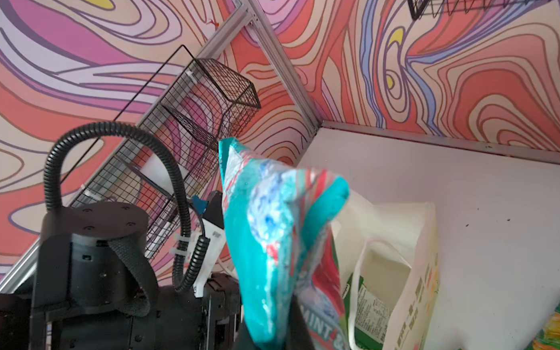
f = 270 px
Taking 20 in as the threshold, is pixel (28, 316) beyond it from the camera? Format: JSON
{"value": false}
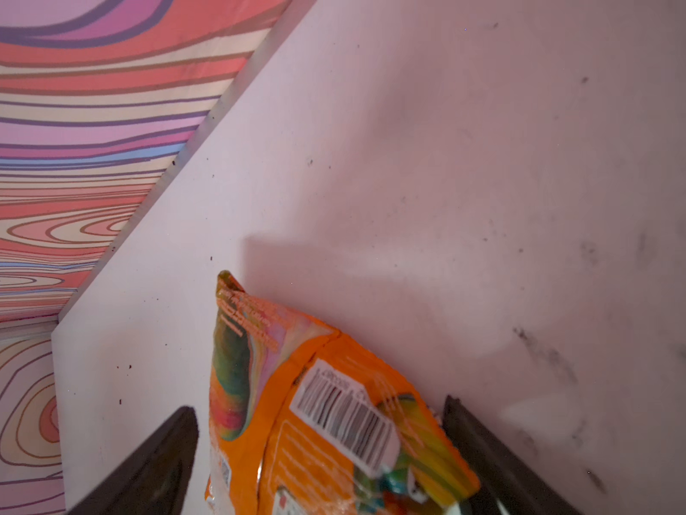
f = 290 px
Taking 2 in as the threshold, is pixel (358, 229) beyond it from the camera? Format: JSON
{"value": true}
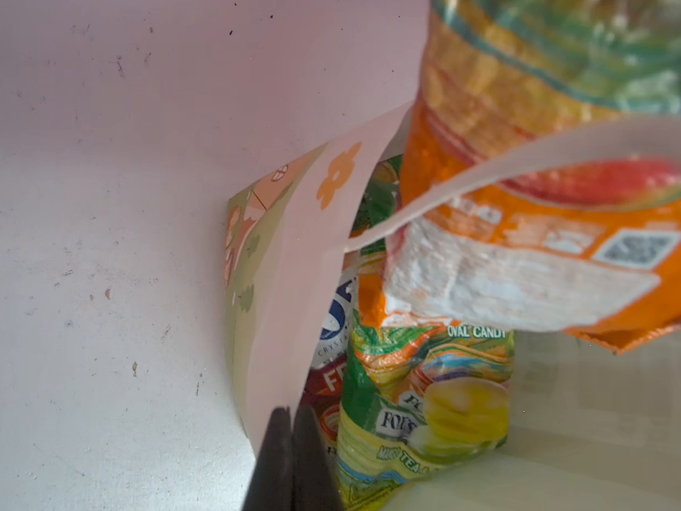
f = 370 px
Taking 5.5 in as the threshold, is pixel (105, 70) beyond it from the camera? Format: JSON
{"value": true}
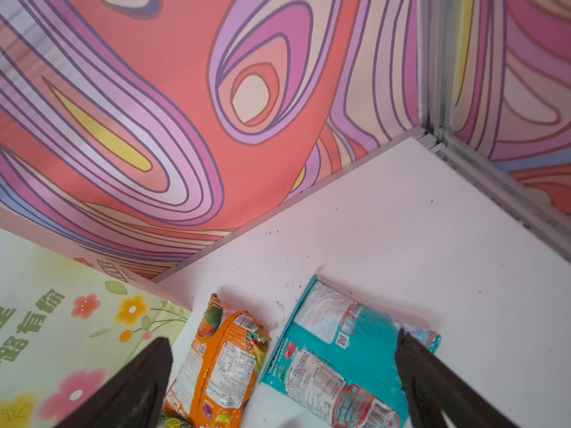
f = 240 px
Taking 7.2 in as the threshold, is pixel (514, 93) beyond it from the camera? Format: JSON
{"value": true}
